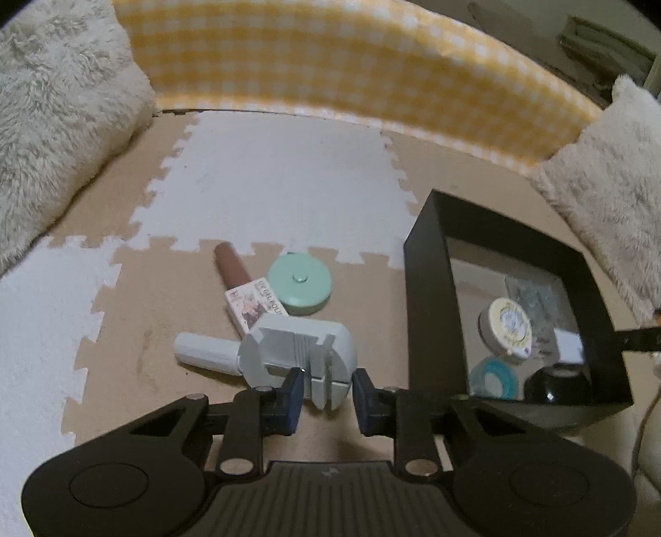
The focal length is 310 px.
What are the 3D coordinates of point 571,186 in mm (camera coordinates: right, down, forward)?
(432, -163, 429)

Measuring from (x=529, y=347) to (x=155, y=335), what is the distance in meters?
0.297

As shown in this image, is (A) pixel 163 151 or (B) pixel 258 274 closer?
(B) pixel 258 274

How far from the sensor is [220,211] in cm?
27.9

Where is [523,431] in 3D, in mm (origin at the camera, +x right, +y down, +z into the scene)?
(54, 43, 65)

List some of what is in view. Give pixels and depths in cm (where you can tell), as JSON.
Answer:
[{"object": "white plastic tube", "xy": [206, 358], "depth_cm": 16.9}, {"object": "round mint-green tape measure", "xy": [299, 284], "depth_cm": 22.5}, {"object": "brown cylindrical bottle", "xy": [231, 265], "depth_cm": 22.0}, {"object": "tan foam floor mat", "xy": [162, 316], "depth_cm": 20.0}, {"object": "pale grey-green plastic casing", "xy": [299, 360], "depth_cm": 14.6}, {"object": "small printed gel-polish carton", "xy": [254, 307]}]

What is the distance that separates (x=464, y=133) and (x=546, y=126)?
16.5 centimetres

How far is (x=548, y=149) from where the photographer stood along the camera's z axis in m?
0.473

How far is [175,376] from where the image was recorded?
17.5cm

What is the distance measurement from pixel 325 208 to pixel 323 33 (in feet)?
0.837

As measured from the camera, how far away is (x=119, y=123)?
276 millimetres

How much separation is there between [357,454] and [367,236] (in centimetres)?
19.2

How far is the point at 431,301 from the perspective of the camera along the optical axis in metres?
0.202

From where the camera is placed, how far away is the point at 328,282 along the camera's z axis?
0.760 ft

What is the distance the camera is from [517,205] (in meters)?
0.430

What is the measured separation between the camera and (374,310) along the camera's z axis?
241 mm

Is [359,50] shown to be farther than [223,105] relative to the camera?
No

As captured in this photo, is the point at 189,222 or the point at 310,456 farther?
the point at 189,222
